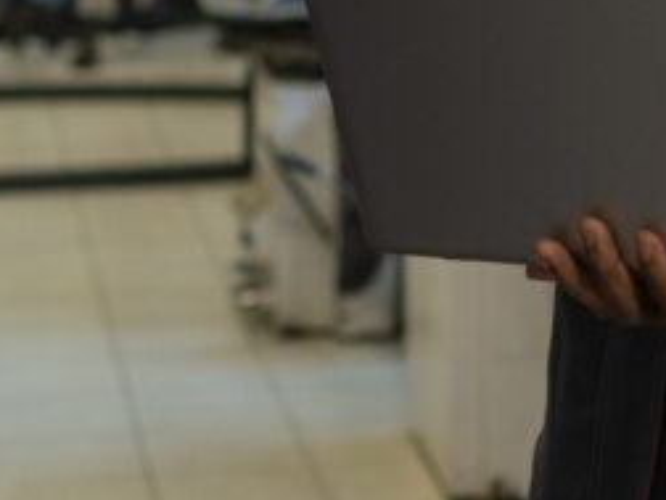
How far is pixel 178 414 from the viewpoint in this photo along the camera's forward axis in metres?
4.88

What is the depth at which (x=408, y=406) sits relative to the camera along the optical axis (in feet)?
16.0

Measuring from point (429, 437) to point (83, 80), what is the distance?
148 inches

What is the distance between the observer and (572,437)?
5.49ft

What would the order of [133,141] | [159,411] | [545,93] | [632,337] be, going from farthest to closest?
[133,141], [159,411], [632,337], [545,93]

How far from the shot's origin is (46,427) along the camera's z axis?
4.79 meters

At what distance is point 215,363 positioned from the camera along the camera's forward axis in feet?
17.1

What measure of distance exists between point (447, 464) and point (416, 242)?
2913 mm

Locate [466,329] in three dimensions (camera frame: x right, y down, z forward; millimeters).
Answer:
(252, 150, 4326)

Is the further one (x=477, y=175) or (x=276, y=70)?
(x=276, y=70)

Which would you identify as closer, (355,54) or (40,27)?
(355,54)

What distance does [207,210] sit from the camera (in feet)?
21.7

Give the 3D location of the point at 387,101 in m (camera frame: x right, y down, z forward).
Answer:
(0.03, -0.09, 1.45)

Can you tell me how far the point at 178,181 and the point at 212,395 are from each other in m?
1.95

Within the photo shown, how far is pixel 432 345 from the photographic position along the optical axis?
4507 mm

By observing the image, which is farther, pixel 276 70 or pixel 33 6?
pixel 33 6

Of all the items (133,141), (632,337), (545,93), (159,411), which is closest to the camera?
(545,93)

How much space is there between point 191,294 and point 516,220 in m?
4.37

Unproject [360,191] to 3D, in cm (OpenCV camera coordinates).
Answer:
(2, -4, 150)

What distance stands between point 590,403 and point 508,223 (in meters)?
0.28

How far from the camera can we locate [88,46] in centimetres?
823

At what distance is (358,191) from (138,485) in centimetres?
303

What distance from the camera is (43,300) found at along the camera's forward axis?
571 centimetres
